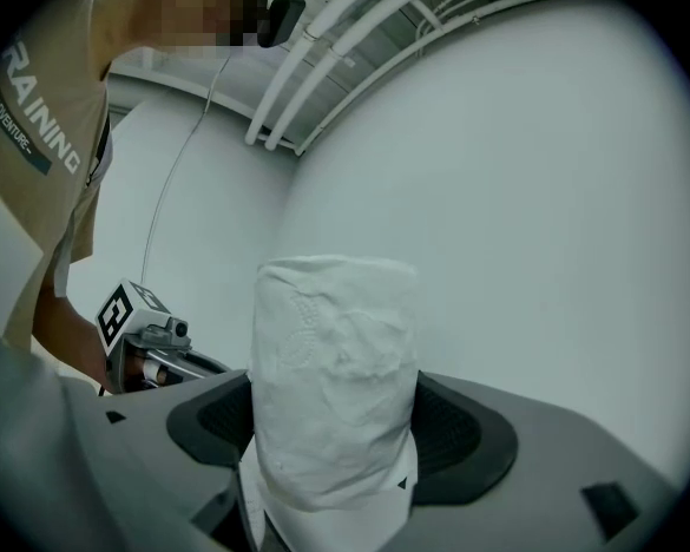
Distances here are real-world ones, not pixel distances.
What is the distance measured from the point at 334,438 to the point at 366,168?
73.5 centimetres

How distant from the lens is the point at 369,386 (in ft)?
0.222

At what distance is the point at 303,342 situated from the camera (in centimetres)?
6.8

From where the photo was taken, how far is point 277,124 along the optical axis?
40.28 inches

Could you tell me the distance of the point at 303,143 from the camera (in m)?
1.201

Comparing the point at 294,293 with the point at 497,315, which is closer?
the point at 294,293

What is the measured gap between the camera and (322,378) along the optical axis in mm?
65

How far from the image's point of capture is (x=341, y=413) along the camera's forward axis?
0.209 feet

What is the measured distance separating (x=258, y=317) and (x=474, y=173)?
0.454 m

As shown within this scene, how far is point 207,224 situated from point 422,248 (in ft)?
4.054

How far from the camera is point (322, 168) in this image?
0.953m

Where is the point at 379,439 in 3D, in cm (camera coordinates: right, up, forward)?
(1.7, -7.5, 6.4)

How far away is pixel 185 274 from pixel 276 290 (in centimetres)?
118.4

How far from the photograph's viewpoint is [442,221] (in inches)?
13.43

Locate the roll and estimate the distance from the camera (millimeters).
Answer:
[334,359], 67 millimeters

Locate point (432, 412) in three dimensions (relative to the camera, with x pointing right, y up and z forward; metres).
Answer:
(0.043, -0.065, 0.068)

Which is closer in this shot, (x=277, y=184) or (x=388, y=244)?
(x=388, y=244)

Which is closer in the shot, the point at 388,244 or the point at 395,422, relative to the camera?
the point at 395,422
